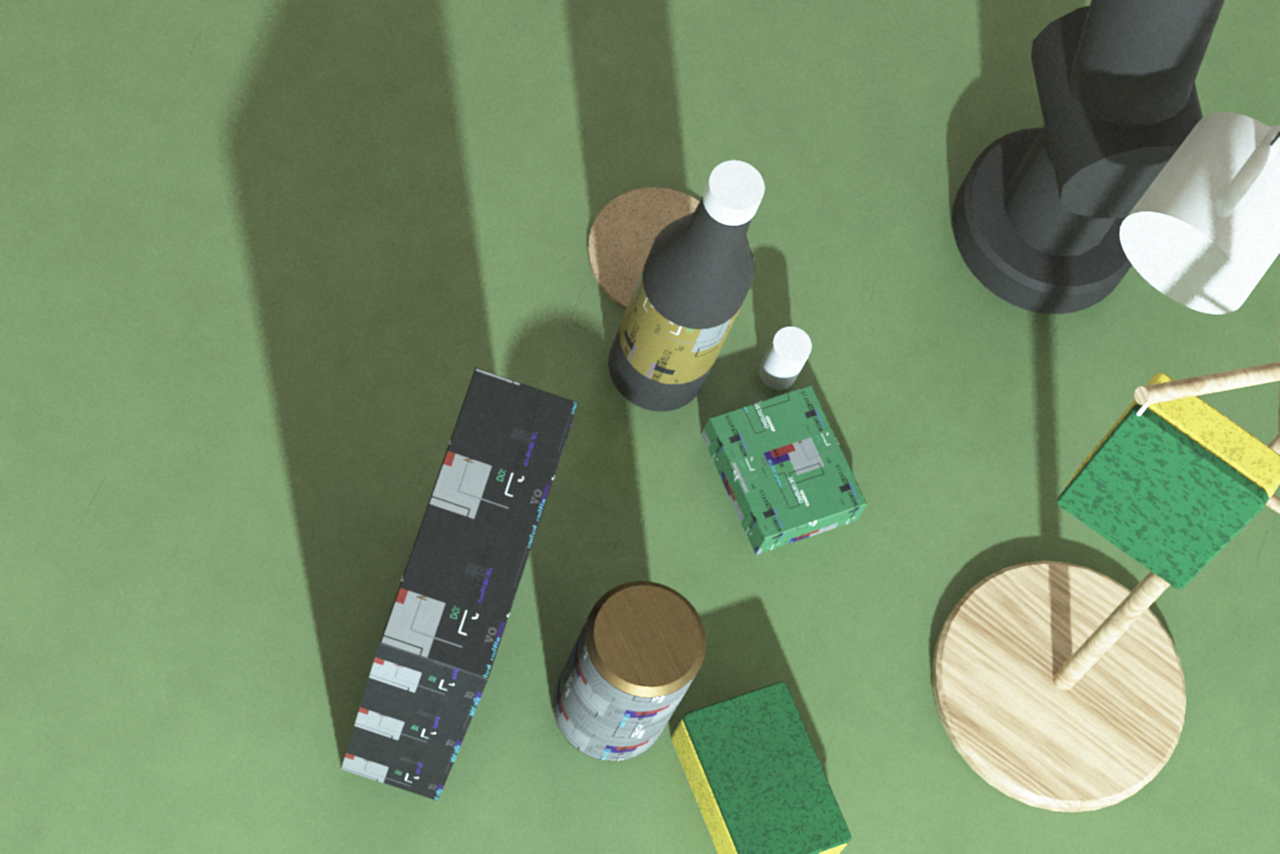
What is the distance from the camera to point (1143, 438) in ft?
4.229

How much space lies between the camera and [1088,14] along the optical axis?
1676mm

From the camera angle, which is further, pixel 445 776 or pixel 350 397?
pixel 350 397

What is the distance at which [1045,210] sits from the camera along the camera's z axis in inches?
71.77

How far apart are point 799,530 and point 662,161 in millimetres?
262

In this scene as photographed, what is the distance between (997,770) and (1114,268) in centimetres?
33.2

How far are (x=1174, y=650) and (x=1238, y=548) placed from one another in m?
0.090

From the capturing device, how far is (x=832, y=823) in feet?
5.508

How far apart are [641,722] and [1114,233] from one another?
0.465 metres

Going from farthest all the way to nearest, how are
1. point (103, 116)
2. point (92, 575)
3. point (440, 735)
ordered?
point (103, 116) → point (92, 575) → point (440, 735)

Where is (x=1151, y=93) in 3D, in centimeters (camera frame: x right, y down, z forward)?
(28.4, -18.5, 167.7)

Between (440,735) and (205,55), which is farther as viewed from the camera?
(205,55)

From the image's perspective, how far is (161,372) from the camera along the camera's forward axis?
1.759 m

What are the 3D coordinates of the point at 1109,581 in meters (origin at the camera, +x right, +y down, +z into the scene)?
(0.280, 0.092, 1.800)

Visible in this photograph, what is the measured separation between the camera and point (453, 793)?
5.541 ft

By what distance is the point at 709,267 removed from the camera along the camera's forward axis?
1.659m

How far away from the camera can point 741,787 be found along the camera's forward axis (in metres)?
1.678
